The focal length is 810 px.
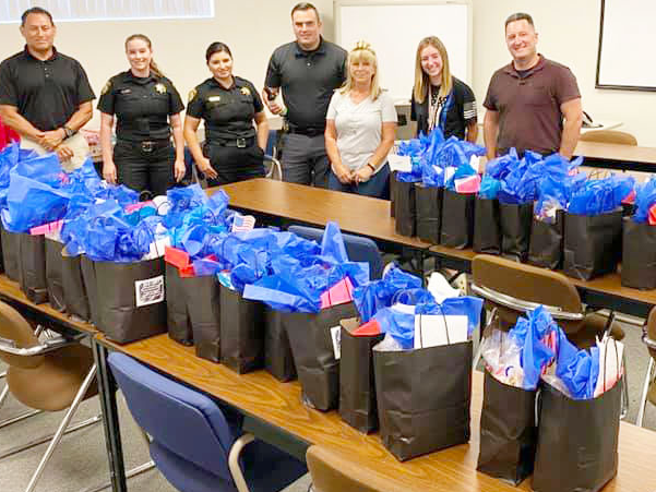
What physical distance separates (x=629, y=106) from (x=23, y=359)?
5.33m

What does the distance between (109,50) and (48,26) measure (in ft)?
3.78

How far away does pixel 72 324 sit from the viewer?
2557 mm

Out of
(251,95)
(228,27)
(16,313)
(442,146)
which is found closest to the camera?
(16,313)

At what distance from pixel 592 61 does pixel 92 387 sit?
5295mm

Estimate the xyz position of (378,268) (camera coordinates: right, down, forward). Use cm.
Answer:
(20, 9, 312)

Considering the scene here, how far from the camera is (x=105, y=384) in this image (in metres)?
2.48

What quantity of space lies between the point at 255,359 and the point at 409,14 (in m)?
5.49

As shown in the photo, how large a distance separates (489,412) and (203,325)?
0.91 meters

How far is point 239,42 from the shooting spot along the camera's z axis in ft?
21.8

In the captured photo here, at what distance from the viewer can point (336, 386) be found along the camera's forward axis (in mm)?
1863

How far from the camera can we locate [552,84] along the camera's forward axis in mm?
4039

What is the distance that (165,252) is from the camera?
2.27 meters

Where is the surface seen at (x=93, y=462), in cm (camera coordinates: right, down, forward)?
(-87, 81, 310)

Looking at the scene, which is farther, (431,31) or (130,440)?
(431,31)

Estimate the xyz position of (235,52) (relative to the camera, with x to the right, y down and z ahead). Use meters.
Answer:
(-0.75, -1.57, 6.65)

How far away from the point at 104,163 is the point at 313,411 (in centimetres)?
349

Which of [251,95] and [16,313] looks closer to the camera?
[16,313]

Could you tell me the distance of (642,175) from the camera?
4247mm

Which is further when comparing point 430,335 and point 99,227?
point 99,227

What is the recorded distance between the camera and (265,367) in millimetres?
2115

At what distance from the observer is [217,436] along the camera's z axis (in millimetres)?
1880

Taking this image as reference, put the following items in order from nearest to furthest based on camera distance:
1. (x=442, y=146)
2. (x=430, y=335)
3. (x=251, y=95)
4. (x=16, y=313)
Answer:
(x=430, y=335)
(x=16, y=313)
(x=442, y=146)
(x=251, y=95)
